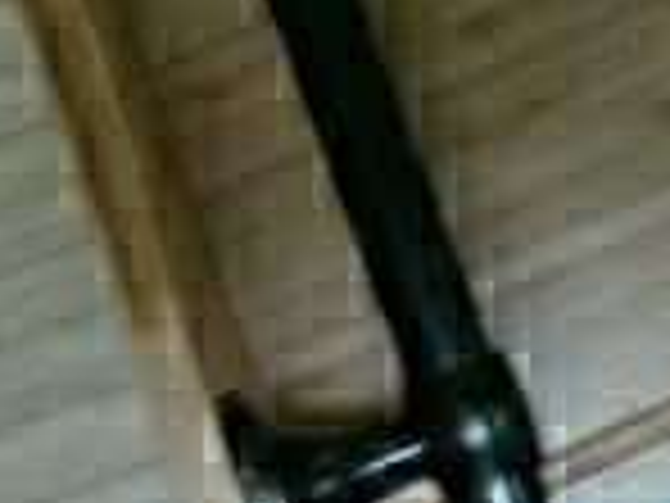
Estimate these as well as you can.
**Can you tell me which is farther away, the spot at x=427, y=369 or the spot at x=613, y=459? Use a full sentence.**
Of the spot at x=427, y=369 and the spot at x=613, y=459, the one sitting further away is the spot at x=613, y=459.

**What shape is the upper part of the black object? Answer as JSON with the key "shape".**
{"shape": "long straight bar"}

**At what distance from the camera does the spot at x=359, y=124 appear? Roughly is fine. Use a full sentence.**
By my estimate, the spot at x=359, y=124 is 331 mm from the camera.

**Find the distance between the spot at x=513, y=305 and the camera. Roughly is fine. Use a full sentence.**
The spot at x=513, y=305 sits 381 mm from the camera.

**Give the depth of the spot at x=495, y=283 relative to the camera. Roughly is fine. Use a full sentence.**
The spot at x=495, y=283 is at a depth of 382 mm.

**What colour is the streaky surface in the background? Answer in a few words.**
Greyish brown

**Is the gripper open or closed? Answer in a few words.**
Can't tell from this photo

